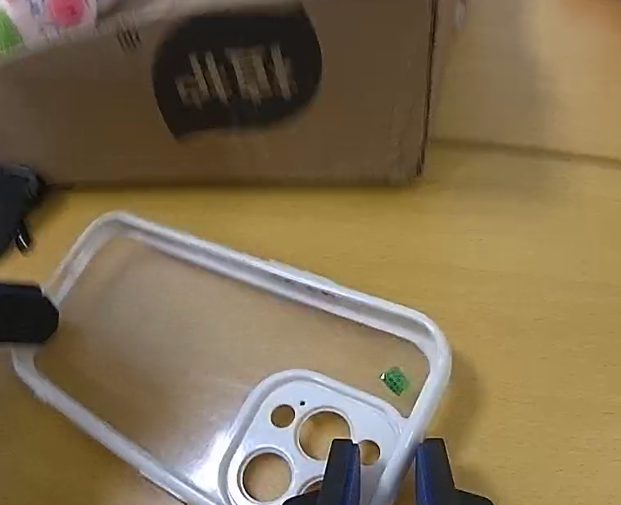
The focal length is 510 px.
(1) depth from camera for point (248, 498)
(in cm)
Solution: About 12.7 cm.
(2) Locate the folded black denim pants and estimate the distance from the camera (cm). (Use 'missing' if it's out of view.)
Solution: missing
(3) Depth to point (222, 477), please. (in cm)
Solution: About 13.3 cm.
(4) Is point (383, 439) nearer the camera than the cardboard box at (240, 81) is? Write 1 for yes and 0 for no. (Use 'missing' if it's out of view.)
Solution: 1
